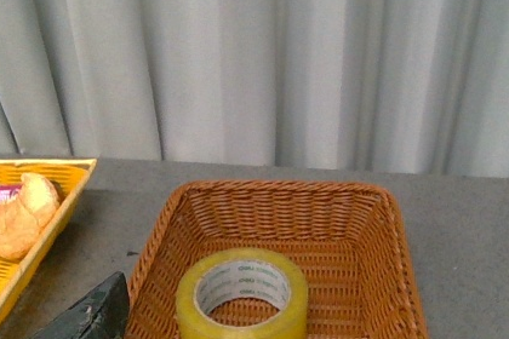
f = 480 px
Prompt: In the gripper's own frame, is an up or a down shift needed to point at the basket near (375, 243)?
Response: down

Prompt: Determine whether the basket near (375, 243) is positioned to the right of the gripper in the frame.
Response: yes

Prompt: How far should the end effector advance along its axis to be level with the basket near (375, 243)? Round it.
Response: about 31 centimetres

